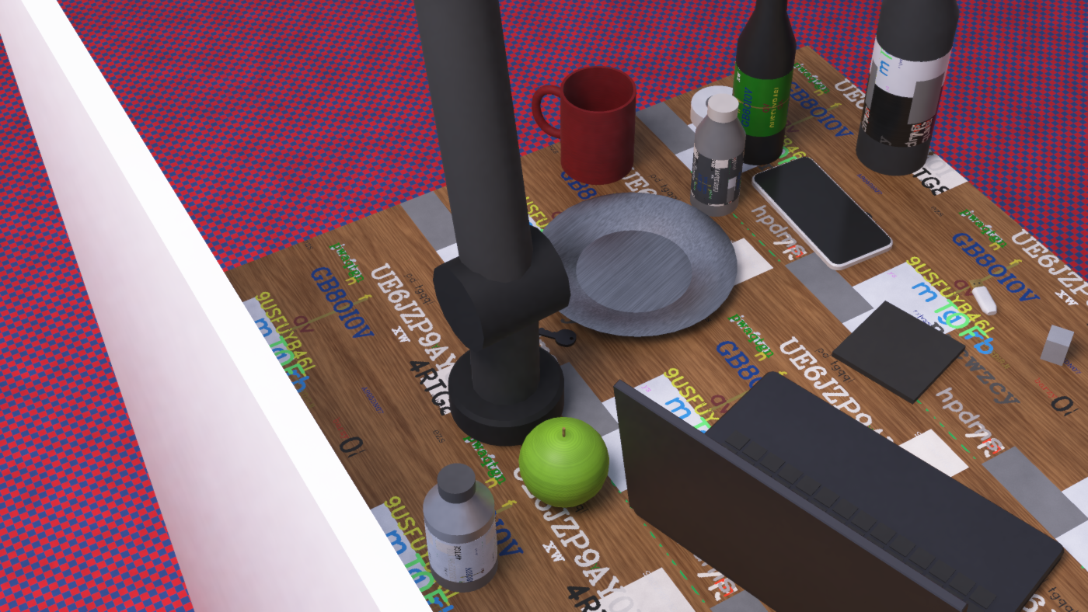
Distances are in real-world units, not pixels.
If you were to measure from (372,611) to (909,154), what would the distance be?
40.85 inches

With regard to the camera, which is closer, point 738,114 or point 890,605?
point 890,605

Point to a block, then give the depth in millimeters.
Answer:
(1057,345), 1390 millimeters

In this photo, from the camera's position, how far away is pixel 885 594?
1062 millimetres

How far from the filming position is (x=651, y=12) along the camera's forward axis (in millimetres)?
3286

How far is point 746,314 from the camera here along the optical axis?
1455mm

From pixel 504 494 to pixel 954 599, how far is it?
0.436 m

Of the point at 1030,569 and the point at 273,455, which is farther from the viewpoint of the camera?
the point at 1030,569

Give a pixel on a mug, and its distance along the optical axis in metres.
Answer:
(593, 133), 1.537 metres

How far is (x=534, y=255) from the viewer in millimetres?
1244

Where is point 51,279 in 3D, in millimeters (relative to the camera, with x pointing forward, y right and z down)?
(2740, -900, -48)

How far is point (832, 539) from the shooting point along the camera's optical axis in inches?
41.74

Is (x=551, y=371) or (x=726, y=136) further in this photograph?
(x=726, y=136)

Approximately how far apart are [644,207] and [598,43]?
5.677ft

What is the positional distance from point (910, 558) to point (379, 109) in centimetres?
202.6

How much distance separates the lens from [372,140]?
2.999 m

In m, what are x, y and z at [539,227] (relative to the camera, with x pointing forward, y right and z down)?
(1.544, -0.004, -0.081)

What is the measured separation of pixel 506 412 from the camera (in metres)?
1.329

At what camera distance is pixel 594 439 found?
1270 millimetres
